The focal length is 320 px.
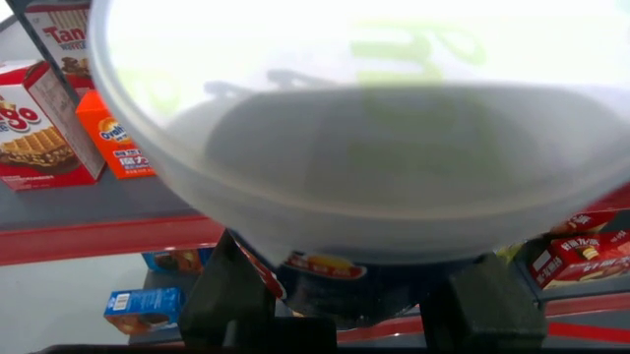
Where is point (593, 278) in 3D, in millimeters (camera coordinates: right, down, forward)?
(617, 212, 710)

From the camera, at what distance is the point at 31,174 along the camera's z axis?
363mm

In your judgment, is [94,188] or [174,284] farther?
[174,284]

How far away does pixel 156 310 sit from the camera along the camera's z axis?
600mm

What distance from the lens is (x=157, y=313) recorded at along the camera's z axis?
0.600 meters

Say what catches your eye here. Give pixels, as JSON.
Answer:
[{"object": "crisp tube", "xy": [374, 147]}]

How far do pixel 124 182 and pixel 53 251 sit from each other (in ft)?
0.335

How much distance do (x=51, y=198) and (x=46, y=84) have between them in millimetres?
133

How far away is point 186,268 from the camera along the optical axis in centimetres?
72.7

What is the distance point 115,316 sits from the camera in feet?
1.973

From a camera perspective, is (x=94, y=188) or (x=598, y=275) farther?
(x=598, y=275)

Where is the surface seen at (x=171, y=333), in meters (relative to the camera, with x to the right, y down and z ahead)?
(-0.280, 0.304, 0.651)

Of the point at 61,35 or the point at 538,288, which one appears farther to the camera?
the point at 538,288

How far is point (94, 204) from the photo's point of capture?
0.369m

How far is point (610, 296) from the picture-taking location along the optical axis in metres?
0.708

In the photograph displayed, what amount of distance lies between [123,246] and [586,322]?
2.889 feet

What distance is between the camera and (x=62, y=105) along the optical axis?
337 millimetres

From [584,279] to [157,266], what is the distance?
3.083ft
